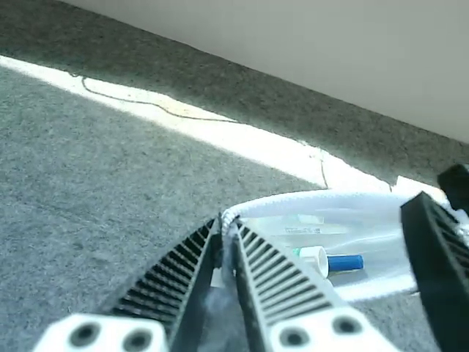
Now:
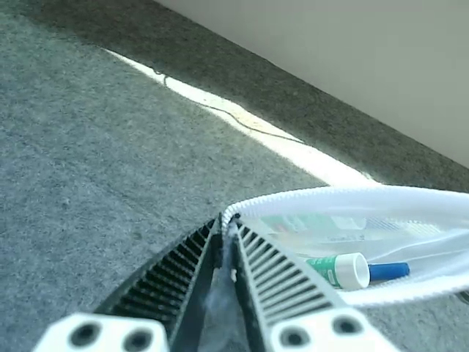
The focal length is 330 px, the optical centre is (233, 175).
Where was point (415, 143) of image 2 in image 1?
[345, 104]
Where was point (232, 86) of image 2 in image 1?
[157, 76]
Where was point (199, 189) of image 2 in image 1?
[137, 186]
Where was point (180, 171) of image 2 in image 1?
[114, 172]
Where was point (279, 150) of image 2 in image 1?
[214, 133]
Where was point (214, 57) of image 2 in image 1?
[133, 50]
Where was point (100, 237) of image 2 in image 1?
[38, 256]
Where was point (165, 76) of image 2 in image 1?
[83, 78]
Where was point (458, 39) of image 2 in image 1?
out of view
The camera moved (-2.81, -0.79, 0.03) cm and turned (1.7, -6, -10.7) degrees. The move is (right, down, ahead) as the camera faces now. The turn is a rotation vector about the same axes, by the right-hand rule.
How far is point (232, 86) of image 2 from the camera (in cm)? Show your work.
In image 1: (157, 76)
Lens distortion: small
With the camera's turn undone = (157, 76) rotated by (-1.7, 6, 10.7) degrees = (211, 79)
Shift in x = 211 − 232 = -21 px
Pixels from centre = 211 − 233 = -22 px
Depth = (focal length × move right − pixels from centre × move ahead) ÷ shift = (330 × (-2.81) − (-22) × 0.03) ÷ (-21) = (-927.3 − (-0.66)) ÷ (-21) = -926.64 ÷ (-21) = 44.1 cm
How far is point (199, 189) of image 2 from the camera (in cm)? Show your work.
In image 1: (137, 186)
Lens distortion: small
With the camera's turn undone = (137, 186) rotated by (-1.7, 6, 10.7) degrees = (172, 181)
Shift in x = 172 − 199 = -27 px
Pixels from centre = 172 − 233 = -61 px
Depth = (focal length × move right − pixels from centre × move ahead) ÷ shift = (330 × (-2.81) − (-61) × 0.03) ÷ (-27) = (-927.3 − (-1.83)) ÷ (-27) = -925.47 ÷ (-27) = 34.3 cm
